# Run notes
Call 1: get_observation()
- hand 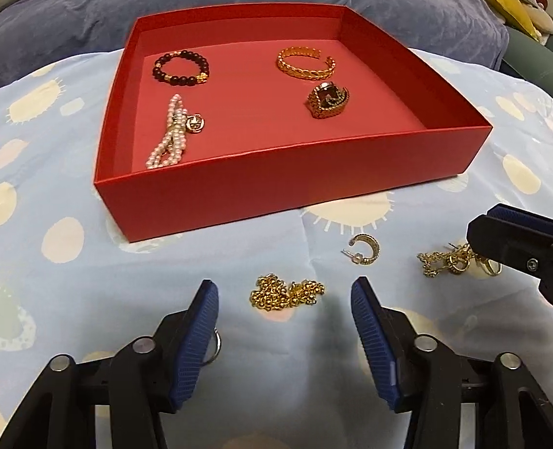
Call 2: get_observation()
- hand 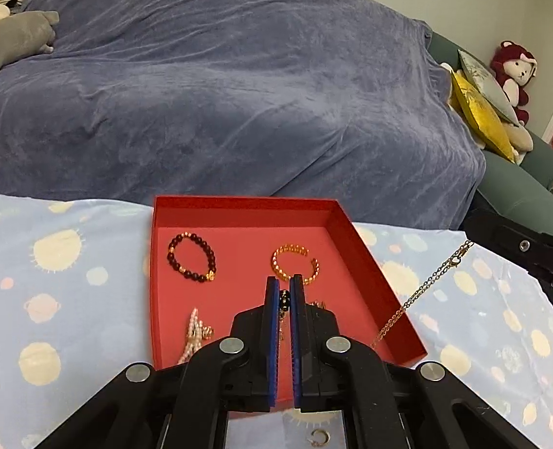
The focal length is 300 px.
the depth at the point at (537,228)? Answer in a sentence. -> Relative to the camera, the point at (537,228) sits at a depth of 0.79 metres.
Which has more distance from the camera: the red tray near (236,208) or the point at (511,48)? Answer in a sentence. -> Given the point at (511,48) and the red tray near (236,208), the farther one from the lens is the point at (511,48).
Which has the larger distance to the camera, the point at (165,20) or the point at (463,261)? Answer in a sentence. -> Of the point at (165,20) and the point at (463,261), the camera is farther from the point at (165,20).
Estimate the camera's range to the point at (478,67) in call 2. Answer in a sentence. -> The photo places the point at (478,67) in call 2 at a depth of 1.29 metres.
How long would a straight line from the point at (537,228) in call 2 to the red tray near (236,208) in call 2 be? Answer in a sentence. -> The vector from the point at (537,228) in call 2 to the red tray near (236,208) in call 2 has a length of 1.08 metres.
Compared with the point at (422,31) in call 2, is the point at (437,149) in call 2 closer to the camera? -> Yes.
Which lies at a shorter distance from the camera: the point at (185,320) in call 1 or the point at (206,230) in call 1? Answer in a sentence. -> For the point at (185,320) in call 1 versus the point at (206,230) in call 1, closer to the camera is the point at (185,320) in call 1.
